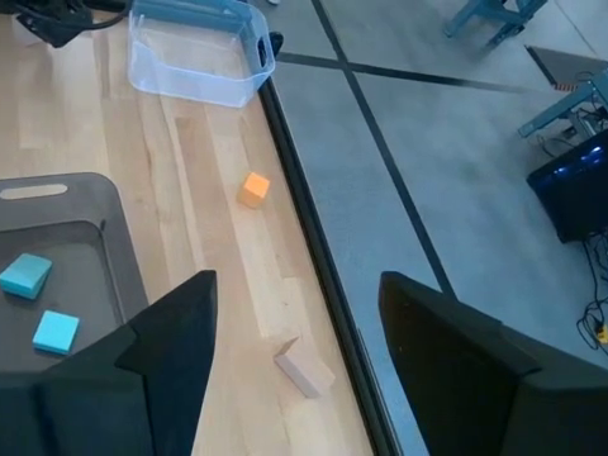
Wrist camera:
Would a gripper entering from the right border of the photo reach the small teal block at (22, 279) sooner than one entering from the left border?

no

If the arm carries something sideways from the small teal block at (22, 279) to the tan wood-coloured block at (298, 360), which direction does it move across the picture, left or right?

right

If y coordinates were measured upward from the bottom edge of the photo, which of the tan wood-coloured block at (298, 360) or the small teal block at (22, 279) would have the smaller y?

the tan wood-coloured block

